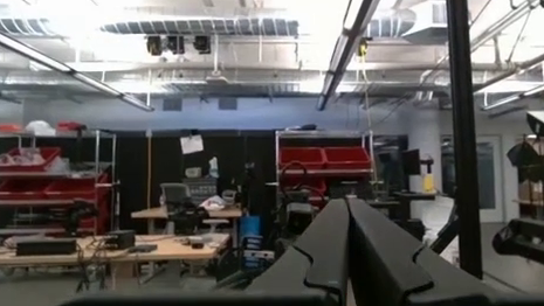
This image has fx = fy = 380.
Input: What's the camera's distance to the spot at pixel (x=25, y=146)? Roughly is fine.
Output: 520 cm
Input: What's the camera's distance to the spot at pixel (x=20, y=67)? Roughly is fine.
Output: 516 cm
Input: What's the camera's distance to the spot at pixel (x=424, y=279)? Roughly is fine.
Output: 6 cm
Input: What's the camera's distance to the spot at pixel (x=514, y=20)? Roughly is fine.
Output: 377 cm
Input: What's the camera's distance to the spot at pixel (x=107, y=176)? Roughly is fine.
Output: 518 cm
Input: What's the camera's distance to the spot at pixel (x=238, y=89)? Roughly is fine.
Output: 543 cm
